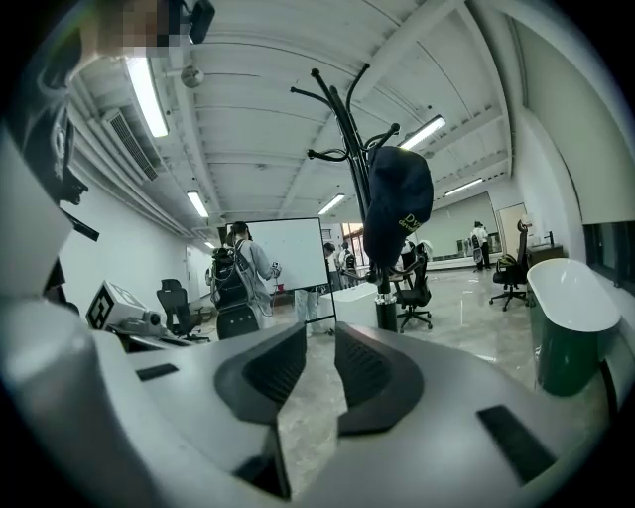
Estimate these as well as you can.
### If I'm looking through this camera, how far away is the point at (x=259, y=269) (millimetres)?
1146 millimetres

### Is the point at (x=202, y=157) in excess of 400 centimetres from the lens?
no

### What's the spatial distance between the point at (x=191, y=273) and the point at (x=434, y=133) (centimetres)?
774.3 centimetres

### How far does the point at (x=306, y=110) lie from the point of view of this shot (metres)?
1.469 metres

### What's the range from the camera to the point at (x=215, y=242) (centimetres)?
488.2 centimetres

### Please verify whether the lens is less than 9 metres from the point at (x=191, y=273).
yes

